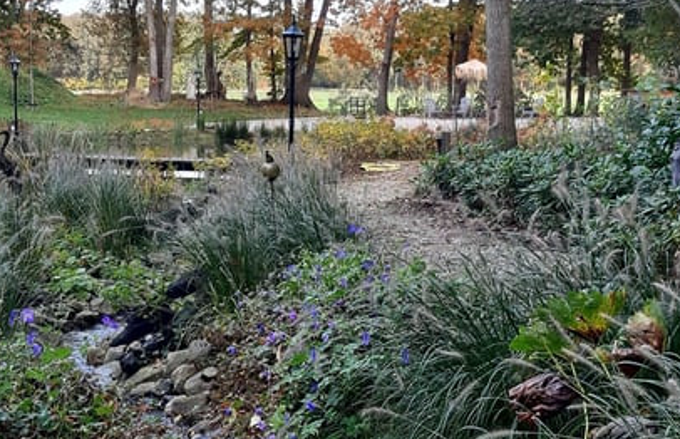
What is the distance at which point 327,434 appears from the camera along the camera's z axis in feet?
10.7

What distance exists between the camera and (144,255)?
688 centimetres

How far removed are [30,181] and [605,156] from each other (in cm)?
535

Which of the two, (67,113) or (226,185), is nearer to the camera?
(226,185)

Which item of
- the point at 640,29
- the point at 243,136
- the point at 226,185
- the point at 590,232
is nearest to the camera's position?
the point at 590,232

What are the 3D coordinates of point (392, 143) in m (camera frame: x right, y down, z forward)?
(0.94, -1.36, 14.95)

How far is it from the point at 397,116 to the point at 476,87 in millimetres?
8437

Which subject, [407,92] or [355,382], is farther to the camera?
[407,92]

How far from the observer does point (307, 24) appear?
27693mm

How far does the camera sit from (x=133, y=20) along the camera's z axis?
34.0 metres

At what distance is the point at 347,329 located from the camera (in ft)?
11.5

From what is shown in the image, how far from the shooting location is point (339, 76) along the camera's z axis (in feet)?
171

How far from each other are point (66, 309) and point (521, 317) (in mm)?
3283

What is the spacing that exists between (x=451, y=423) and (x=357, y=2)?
2566 cm

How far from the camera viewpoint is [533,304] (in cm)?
298

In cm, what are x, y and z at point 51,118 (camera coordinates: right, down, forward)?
(-786, -275, 2256)

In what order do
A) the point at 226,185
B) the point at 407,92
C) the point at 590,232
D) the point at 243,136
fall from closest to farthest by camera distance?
the point at 590,232 < the point at 226,185 < the point at 243,136 < the point at 407,92

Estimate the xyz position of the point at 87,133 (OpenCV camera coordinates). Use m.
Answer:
(-4.26, -1.46, 14.02)

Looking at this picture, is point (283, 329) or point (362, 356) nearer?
point (362, 356)

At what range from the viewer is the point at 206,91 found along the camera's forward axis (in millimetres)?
30895

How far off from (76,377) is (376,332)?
1.19 metres

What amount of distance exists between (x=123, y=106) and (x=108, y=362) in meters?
22.2

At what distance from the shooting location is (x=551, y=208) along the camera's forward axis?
23.3 ft
